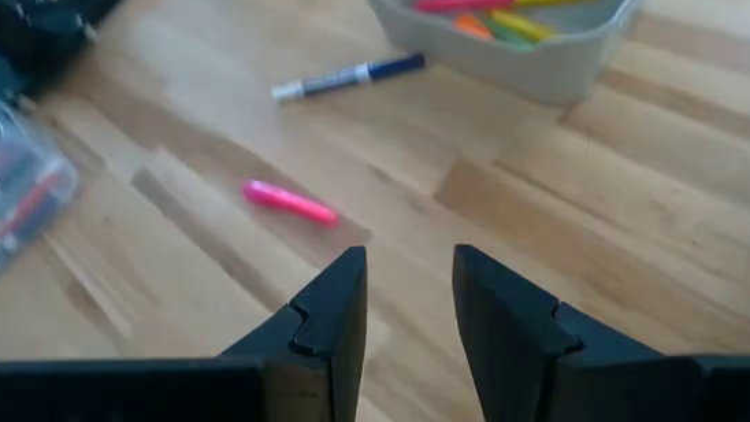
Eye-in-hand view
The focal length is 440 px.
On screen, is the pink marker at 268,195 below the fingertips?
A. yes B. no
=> B
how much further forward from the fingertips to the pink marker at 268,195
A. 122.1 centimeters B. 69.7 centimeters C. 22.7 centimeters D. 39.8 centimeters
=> C
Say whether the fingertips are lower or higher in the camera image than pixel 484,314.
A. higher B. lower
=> A
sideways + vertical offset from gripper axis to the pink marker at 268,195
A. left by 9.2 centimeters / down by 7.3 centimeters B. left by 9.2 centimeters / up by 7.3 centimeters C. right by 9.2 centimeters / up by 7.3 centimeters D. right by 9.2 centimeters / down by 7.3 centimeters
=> A
